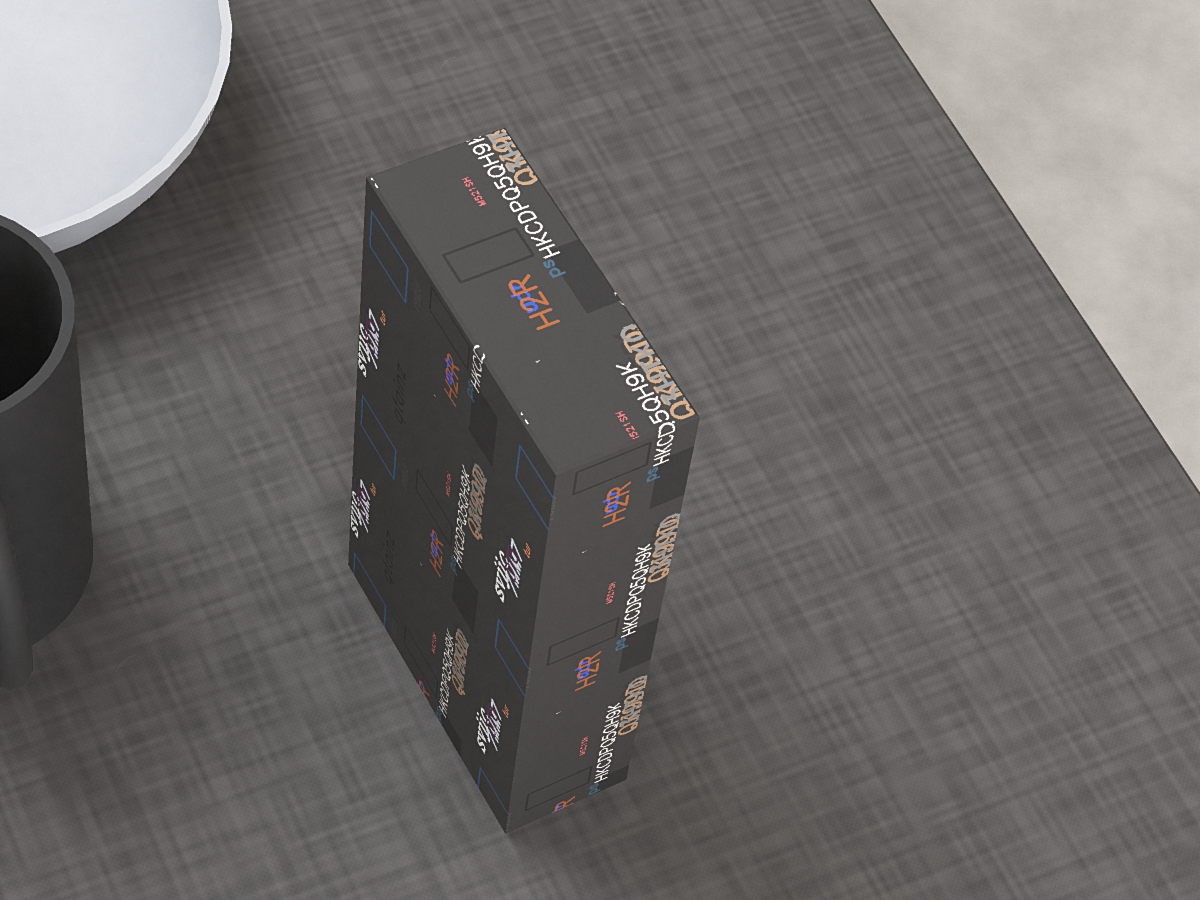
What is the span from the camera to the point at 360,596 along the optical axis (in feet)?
2.80

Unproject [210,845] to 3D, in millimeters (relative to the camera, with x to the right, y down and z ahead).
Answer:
(-101, 103, 806)

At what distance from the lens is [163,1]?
93.8cm

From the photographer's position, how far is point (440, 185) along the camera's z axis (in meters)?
0.72

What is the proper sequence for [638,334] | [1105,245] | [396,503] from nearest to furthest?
[638,334], [396,503], [1105,245]

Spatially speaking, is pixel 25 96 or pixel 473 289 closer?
pixel 473 289

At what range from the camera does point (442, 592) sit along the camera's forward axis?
2.581 ft

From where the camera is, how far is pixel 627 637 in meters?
0.76

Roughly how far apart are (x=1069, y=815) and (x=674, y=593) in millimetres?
124

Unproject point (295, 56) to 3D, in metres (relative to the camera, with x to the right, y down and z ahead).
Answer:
(-0.095, -0.122, 0.963)

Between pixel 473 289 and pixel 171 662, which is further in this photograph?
pixel 171 662

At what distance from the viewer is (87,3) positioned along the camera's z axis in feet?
3.12

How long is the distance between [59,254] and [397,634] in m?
0.17

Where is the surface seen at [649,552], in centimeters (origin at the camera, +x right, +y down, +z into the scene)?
(1.2, 2.4, 73.0)

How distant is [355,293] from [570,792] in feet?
0.59

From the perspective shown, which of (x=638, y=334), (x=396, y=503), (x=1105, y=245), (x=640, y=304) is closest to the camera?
(x=638, y=334)

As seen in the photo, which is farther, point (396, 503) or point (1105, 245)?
point (1105, 245)

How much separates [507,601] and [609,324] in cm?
7.9

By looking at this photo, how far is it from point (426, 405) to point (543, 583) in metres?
0.06

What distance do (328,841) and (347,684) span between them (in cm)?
4.8

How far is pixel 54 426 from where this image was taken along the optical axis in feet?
2.53

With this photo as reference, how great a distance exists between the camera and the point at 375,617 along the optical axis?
33.46 inches

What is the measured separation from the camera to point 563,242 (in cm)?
71.4
